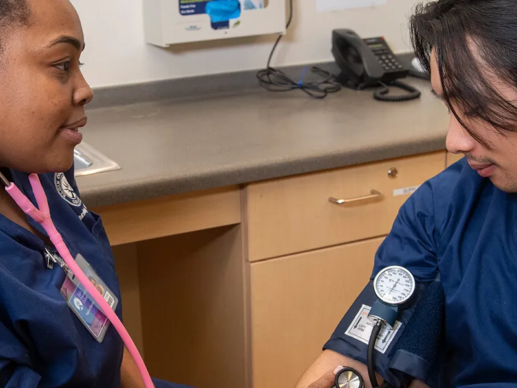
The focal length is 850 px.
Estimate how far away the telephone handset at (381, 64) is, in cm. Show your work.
Edge pixels: (332, 31), (419, 96)
Actual size ~ 29.1 cm
Size in pixels = sqrt((419 - 332)**2 + (96 - 31)**2) = 109 px
Distance from the camera = focal length * actual size / size in pixels = 850 * 29.1 / 109 = 226.9 cm
